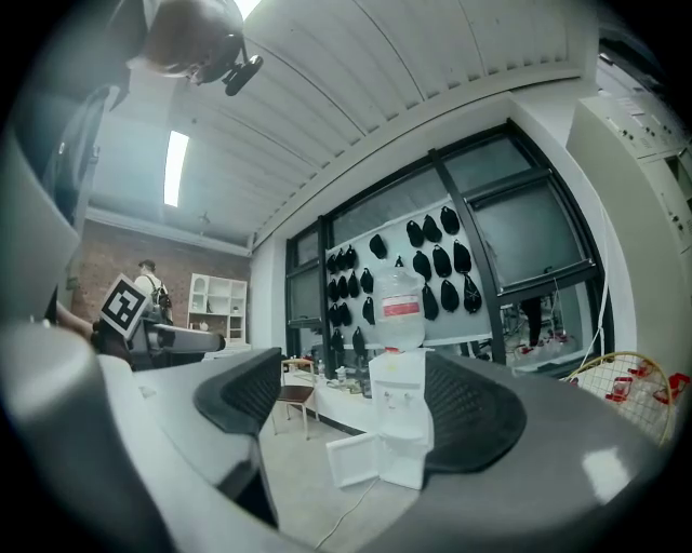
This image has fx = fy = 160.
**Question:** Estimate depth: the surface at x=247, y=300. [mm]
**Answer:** 2867 millimeters

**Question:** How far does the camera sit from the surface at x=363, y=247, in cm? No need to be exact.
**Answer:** 182 centimeters

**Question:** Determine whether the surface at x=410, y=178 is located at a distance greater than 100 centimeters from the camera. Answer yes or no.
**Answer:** yes

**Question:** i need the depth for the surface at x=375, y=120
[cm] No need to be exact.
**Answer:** 130 centimeters

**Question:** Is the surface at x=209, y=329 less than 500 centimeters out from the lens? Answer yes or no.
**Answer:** yes

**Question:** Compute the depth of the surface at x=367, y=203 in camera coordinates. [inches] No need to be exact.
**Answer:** 77 inches

